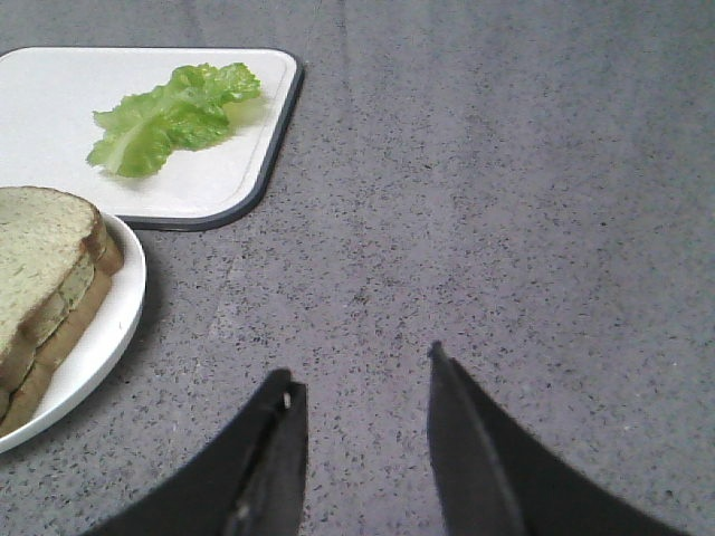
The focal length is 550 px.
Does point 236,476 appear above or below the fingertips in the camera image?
Point 236,476 appears below the fingertips in the camera image.
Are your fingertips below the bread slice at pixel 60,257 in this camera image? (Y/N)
Y.
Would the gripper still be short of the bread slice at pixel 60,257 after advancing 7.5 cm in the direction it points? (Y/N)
Y
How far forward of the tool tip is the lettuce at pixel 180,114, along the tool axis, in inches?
Roughly 13.5 in ahead of the tips.
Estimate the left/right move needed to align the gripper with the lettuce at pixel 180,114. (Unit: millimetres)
Estimate: 141 mm to the left.
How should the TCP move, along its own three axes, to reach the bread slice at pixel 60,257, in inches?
You'd move 6.5 in to the left, 1.5 in down and 7.4 in forward.
